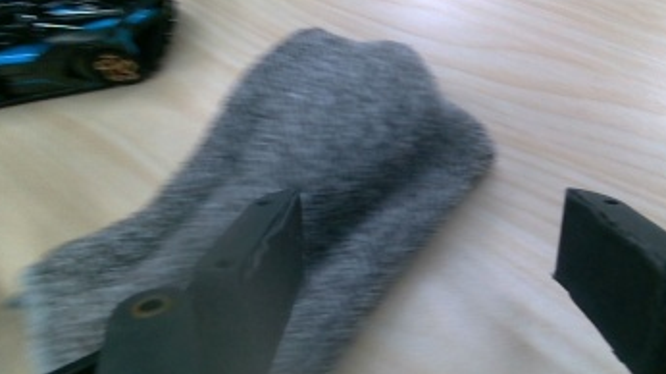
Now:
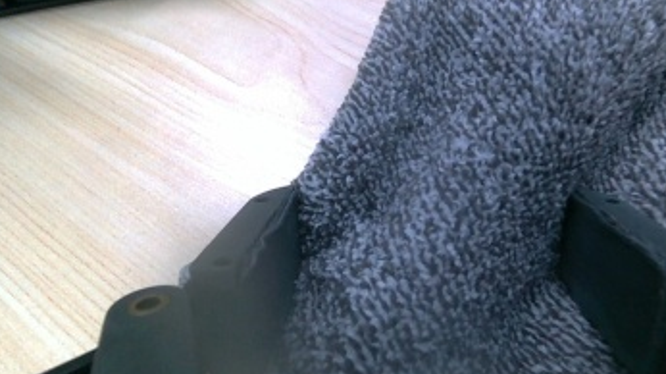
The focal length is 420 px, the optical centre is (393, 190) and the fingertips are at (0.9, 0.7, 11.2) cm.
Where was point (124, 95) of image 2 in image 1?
[83, 178]
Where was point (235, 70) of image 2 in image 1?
[170, 159]
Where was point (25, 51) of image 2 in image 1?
[15, 137]
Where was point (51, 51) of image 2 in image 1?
[34, 137]
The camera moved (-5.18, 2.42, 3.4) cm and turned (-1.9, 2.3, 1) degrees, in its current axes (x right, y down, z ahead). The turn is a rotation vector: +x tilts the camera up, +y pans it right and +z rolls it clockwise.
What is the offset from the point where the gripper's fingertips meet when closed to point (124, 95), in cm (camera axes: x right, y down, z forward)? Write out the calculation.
In image 1: (83, 178)
Lens distortion: small
Without the rotation = (83, 178) rotated by (1.9, -2.3, -1) degrees = (55, 169)
Shift in y = 169 - 95 = 74 px
Pixels from centre = 169 - 190 = -21 px
Depth = (focal length * move down - pixels from centre * move ahead) / shift = (420 * 2.42 - (-21) * 3.4) / 74 = (1016.4 - (-71.4)) / 74 = 1087.8 / 74 = 14.7 cm
Right of the camera = (x - centre x) * depth / focal length = (124 - 393) * 14.7 / 420 = -9.4 cm
Down from the camera = (y - centre y) * depth / focal length = (95 - 190) * 14.7 / 420 = -3.3 cm
From the fingertips = (right, down, depth) - fingertips = (-9.4, -3.3, 14.7) - (0.9, 0.7, 11.2) = (-10.3, -4.0, 3.5) cm
Is that point where the fingertips would close? no
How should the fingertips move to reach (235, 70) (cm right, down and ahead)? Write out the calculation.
In image 1: (170, 159)
Lens distortion: small
Without the rotation = (170, 159) rotated by (1.9, -2.3, -1) degrees = (147, 148)
Shift in x = 147 - 235 = -88 px
Pixels from centre = 147 - 393 = -246 px
Depth = (focal length * move right - pixels from centre * move ahead) / shift = (420 * (-5.18) - (-246) * 3.4) / (-88) = (-2175.6 - (-836.4)) / (-88) = -1339.2 / (-88) = 15.2 cm
Right of the camera = (x - centre x) * depth / focal length = (235 - 393) * 15.2 / 420 = -5.7 cm
Down from the camera = (y - centre y) * depth / focal length = (70 - 190) * 15.2 / 420 = -4.3 cm
From the fingertips = (right, down, depth) - fingertips = (-5.7, -4.3, 15.2) - (0.9, 0.7, 11.2) = (-6.6, -5.0, 4.0) cm
Is that point where the fingertips would close? no
